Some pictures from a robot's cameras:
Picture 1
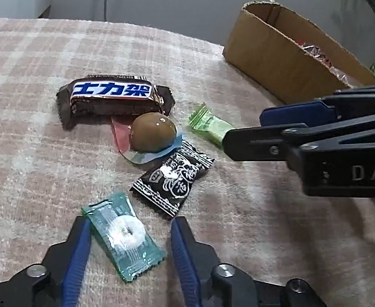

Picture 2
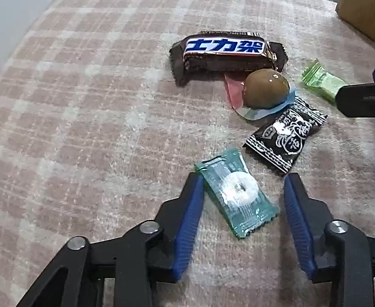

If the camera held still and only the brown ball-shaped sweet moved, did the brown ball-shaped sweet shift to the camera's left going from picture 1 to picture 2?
No
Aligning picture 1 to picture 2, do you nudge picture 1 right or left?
Right
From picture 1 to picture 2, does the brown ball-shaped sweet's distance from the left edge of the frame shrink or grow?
Grow
